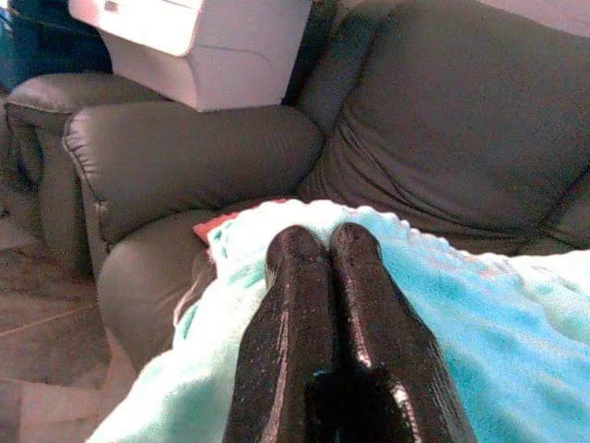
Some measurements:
**What distance separates the spot at x=510, y=267 from the camera?**
The depth is 158 millimeters.

**What's the distance from my viewpoint to the spot at x=439, y=259?**
It's about 124 millimeters away.

**How far does the camera sit from the spot at x=35, y=381?**
The depth is 854 millimeters.

**Estimate the distance from the camera to the spot at x=144, y=244.**
That's 631 millimeters.

**Distance of the spot at x=221, y=329 from camera < 40 millimeters? (yes/no)**
no

